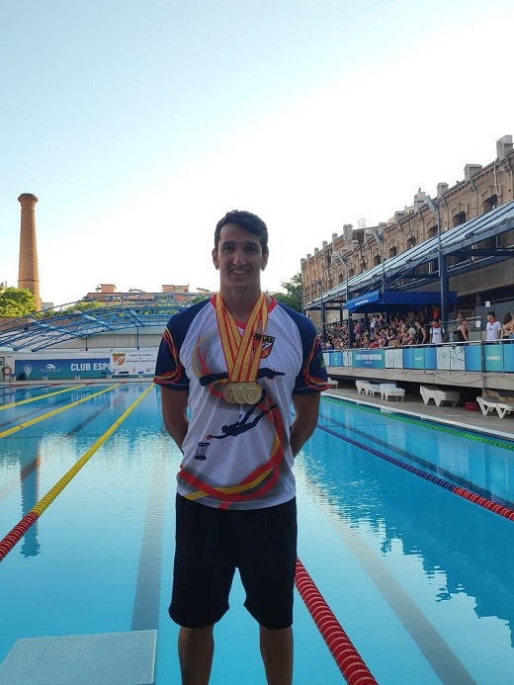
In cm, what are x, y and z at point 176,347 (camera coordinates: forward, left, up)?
(218, 30, -2)

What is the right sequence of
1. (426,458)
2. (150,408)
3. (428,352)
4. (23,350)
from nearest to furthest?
(426,458)
(428,352)
(150,408)
(23,350)

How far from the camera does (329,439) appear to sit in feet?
35.8

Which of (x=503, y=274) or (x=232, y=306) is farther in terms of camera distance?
(x=503, y=274)

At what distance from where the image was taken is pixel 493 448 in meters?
9.15

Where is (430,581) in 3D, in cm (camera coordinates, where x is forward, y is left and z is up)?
(418, -123, -169)

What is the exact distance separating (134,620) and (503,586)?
97.8 inches

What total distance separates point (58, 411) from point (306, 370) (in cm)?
1622

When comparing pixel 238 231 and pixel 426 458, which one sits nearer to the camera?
pixel 238 231

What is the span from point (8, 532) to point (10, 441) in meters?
6.41

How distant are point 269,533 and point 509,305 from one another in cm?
1587

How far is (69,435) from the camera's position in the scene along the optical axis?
40.1 ft

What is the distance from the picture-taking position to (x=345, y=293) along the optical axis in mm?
27844

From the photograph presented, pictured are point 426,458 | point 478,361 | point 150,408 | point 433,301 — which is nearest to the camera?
point 426,458

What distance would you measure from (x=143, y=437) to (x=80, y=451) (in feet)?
5.59

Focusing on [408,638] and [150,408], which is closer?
[408,638]

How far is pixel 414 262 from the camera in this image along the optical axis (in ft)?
66.4

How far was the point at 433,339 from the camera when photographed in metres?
15.6

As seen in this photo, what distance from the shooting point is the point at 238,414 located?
204cm

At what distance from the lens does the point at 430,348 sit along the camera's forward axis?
48.4 ft

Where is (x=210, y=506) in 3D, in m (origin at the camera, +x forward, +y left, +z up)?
(2.03, 0.16, -0.57)

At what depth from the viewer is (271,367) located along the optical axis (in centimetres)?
208

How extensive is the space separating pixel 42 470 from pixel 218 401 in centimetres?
724
